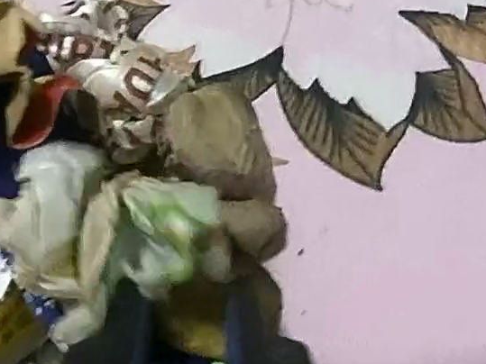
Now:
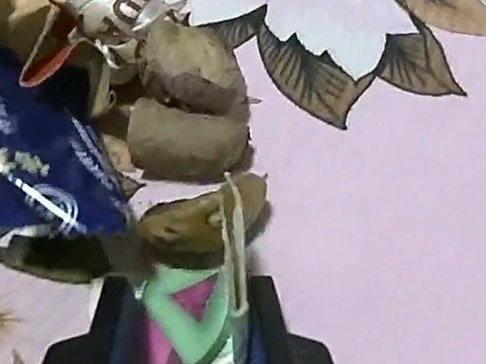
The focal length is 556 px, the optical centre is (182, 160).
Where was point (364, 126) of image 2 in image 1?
[401, 185]
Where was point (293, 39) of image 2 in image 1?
[315, 86]
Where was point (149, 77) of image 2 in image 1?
[173, 164]
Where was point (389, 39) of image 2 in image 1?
[420, 78]
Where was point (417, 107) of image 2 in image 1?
[454, 158]
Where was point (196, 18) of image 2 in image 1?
[207, 68]
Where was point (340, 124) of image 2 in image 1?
[375, 185]
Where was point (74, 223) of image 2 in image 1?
hidden
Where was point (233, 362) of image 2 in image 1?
out of view
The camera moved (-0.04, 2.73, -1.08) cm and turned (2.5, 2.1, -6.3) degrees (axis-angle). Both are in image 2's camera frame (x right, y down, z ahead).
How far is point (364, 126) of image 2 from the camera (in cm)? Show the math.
Same point in image 1: (401, 185)
Lens distortion: too large to triangulate
Depth ≈ 14.6 cm
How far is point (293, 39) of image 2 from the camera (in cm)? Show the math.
Same point in image 1: (315, 86)
Lens distortion: small
With the camera's turn undone = (315, 86) rotated by (-2.5, -2.1, 6.3) degrees = (299, 125)
Disparity in y = 125 − 39 = 86 px
Pixels from centre = 125 − 160 = -35 px
Depth = (focal length × move down − pixels from centre × move ahead) / disparity = (556 × 2.73 − (-35) × (-1.08)) / 86 = (1517.88 − 37.8) / 86 = 1480.08 / 86 = 17.2 cm
